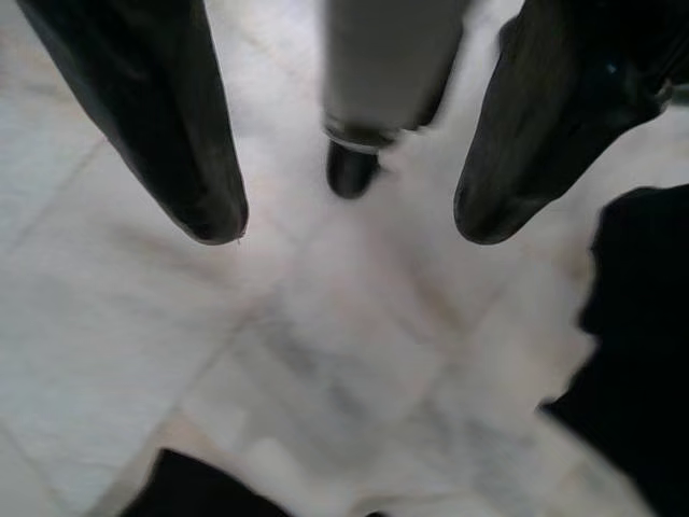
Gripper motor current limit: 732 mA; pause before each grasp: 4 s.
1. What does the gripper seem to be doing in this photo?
Hovering over a tiled surface, holding nothing between its fingertips
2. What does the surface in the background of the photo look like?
It is a pale, marble-look tiled surface with faint grey and tan veining.
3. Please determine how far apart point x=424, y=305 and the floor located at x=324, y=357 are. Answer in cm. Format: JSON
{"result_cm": 15.7}
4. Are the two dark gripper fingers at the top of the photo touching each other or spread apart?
Spread apart
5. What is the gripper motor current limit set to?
732 mA
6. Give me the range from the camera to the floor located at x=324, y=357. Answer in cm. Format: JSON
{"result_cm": 60.0}
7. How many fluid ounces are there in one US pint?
There are 16 US fluid ounces in one US pint.
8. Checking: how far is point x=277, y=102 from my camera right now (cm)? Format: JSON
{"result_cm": 58.1}
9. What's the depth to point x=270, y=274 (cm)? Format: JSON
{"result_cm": 59.4}
